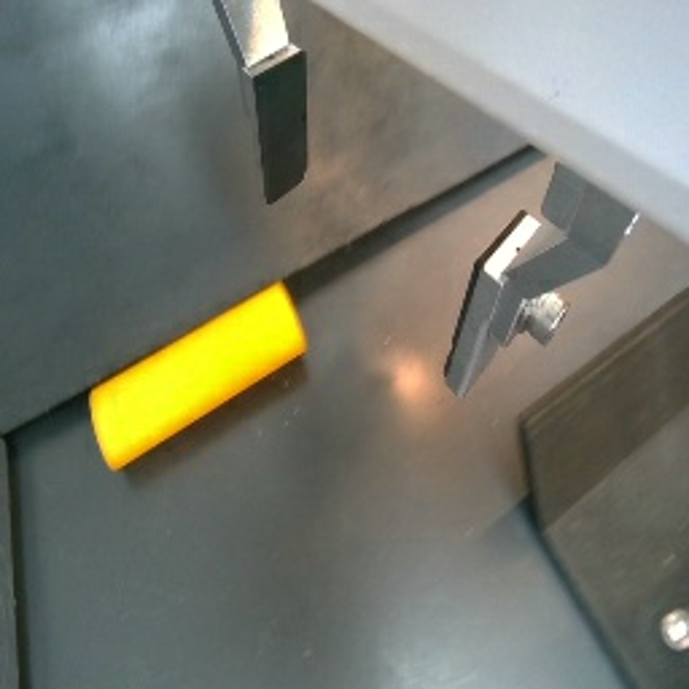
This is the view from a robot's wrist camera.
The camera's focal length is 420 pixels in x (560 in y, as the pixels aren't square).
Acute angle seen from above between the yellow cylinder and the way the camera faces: 61°
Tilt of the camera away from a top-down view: 34°
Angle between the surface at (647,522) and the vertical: 90°
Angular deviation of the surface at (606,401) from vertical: 40°
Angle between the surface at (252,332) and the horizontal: 15°
